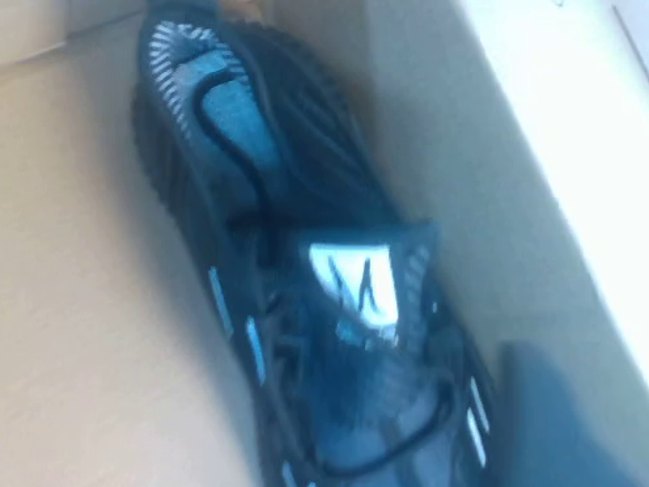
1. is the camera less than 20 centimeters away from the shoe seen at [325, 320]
nope
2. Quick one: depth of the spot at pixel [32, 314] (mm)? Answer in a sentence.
The estimated depth of the spot at pixel [32, 314] from the camera is 301 millimeters.
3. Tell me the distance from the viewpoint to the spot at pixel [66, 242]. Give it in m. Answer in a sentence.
The spot at pixel [66, 242] appears at a camera distance of 0.310 meters.
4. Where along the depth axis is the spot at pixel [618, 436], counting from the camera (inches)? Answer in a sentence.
In this image, the depth of the spot at pixel [618, 436] is roughly 3.4 inches.
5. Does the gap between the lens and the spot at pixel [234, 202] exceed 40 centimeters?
nope
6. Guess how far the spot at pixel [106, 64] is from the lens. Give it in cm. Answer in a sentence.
Looking through the camera, the spot at pixel [106, 64] is about 32.8 centimeters away.
